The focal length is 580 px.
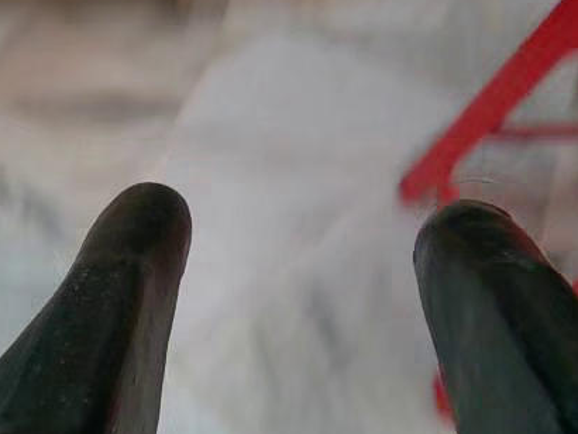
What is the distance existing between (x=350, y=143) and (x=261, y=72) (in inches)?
7.11

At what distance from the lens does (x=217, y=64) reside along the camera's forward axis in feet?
2.924

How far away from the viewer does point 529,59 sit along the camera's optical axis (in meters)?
0.516

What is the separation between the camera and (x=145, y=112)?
2.783 feet

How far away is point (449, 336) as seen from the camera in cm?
9.2

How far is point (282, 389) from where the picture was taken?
69.8cm

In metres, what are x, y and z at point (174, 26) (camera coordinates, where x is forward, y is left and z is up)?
(0.915, 0.188, 0.311)

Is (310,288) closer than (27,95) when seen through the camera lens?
Yes

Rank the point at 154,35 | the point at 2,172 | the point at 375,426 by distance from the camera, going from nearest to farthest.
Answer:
the point at 375,426, the point at 2,172, the point at 154,35

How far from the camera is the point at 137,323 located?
0.065 m

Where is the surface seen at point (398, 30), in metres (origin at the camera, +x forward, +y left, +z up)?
(0.946, -0.179, 0.309)

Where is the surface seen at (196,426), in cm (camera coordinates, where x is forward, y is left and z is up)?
(67.2, 10.9, -24.6)

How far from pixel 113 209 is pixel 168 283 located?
18 mm

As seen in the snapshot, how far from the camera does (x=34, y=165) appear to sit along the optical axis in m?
0.806

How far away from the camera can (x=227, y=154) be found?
83.5cm

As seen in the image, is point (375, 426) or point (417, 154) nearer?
point (375, 426)

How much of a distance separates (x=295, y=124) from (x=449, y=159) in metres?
0.262

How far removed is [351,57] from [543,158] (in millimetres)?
332

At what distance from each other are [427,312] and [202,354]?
639 mm

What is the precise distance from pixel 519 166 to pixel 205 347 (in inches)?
20.86

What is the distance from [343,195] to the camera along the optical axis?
32.54 inches

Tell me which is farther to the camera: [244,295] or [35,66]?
[35,66]

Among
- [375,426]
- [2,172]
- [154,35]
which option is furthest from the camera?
[154,35]
